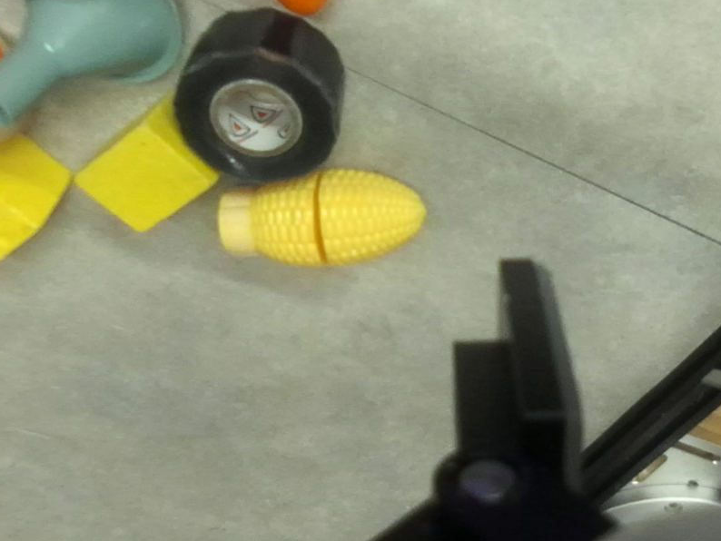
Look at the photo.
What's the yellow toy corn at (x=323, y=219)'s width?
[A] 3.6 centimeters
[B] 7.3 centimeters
[A] 3.6 centimeters
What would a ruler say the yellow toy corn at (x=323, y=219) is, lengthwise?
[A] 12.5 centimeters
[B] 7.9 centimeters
[B] 7.9 centimeters
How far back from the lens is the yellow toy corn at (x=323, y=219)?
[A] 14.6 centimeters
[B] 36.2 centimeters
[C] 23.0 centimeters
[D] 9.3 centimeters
[B] 36.2 centimeters
